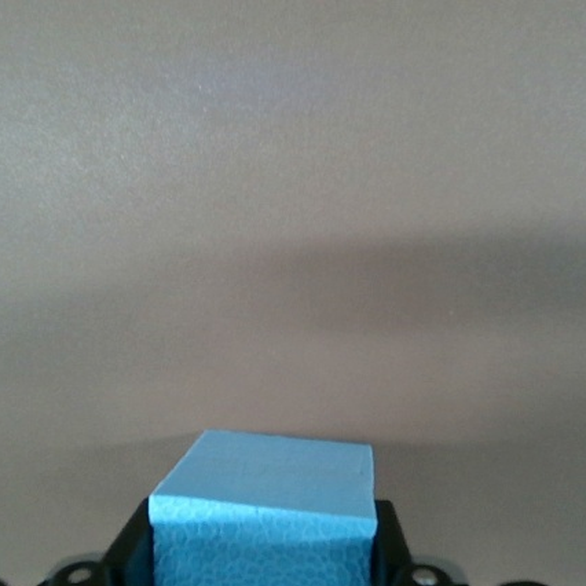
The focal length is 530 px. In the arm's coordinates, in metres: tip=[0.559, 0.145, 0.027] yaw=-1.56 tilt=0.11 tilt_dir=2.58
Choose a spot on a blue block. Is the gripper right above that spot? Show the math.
Blue block: at (262, 564)
Spot straight below the gripper: (270, 526)
Error right in the picture: about 0.001 m
Error up in the picture: about 0.006 m, after correcting for the viewing angle (in raw pixels, the point is below the landing spot)
Picture right, in the arm's axes = (cos(yaw), sin(yaw)) = (cos(-1.56), sin(-1.56)) = (0.011, -1.000)
Picture up, in the arm's axes = (-sin(yaw), cos(yaw)) = (1.000, 0.011)
Move = error right * picture right + error up * picture up = 0.001 * (0.011, -1.000) + 0.006 * (1.000, 0.011) = (0.006, -0.001) m
New position = tip + move = (0.559, 0.145) + (0.006, -0.001) = (0.565, 0.144) m
Length of the move = sqrt(0.006^2 + (-0.001)^2) = 0.006 m
Lined up (within 0.02 m)? 0.006 < 0.02, so yes
